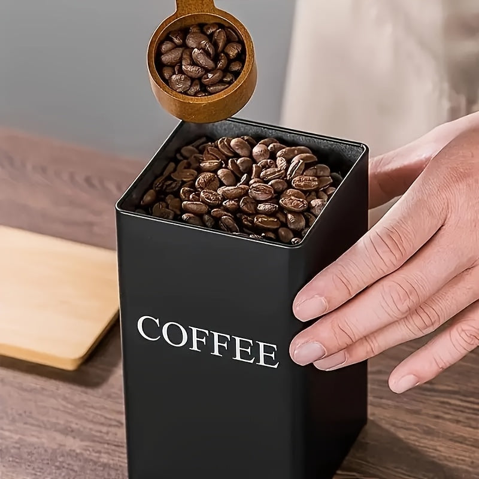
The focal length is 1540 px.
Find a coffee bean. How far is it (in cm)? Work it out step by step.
Location: (292, 152)
Edges: (276, 155), (310, 149)
Span in the image = sqrt((310 - 276)^2 + (155 - 149)^2) = 35 px
True span ≈ 1.3 cm
Depth = focal length * true span / span in the image = 1540 * 1.3 / 35 = 57.2 cm
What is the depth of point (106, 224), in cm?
73.0
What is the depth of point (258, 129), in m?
0.57
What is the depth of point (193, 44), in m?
0.54
